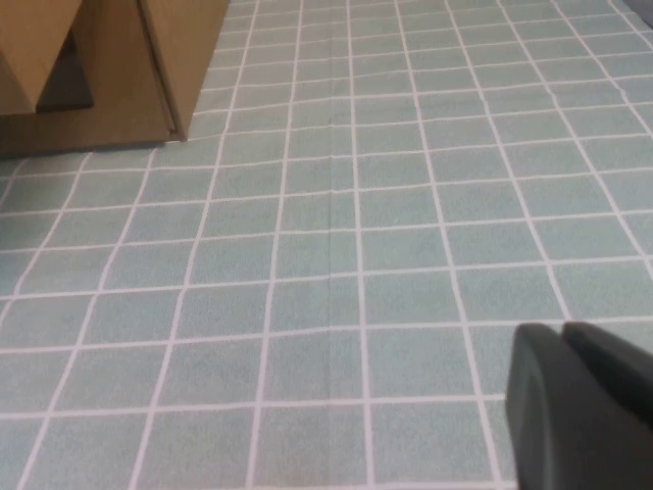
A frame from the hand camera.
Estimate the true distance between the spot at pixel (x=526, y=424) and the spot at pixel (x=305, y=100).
My estimate is 40.1 cm.

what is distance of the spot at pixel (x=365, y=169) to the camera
Close to 39.8 cm.

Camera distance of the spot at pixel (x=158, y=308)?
Roughly 32.1 cm.

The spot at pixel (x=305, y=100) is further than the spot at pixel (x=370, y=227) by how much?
The spot at pixel (x=305, y=100) sits 12.2 cm further back.

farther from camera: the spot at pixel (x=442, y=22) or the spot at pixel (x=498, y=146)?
The spot at pixel (x=442, y=22) is deeper.

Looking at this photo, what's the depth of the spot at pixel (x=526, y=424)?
It's roughly 10.6 cm from the lens.

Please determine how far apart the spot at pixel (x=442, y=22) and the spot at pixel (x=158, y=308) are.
They're about 38.7 cm apart.

